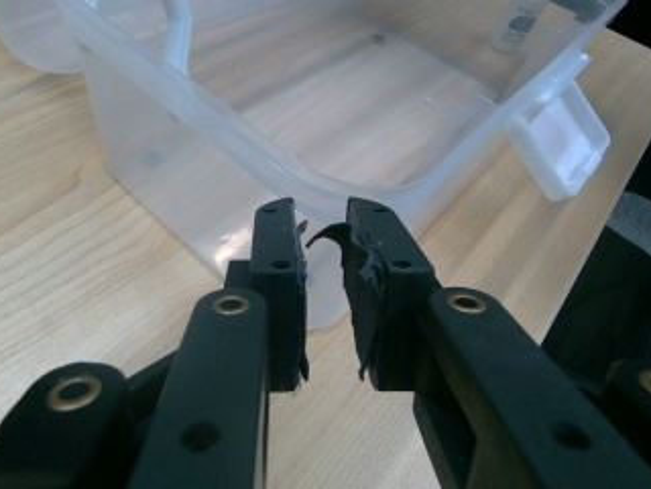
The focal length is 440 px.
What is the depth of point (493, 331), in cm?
6.9
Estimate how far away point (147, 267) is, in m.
0.227
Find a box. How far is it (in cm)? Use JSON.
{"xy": [312, 100], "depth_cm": 33.2}
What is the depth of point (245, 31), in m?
0.375
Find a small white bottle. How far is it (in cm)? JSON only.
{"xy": [509, 35], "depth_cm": 42.3}
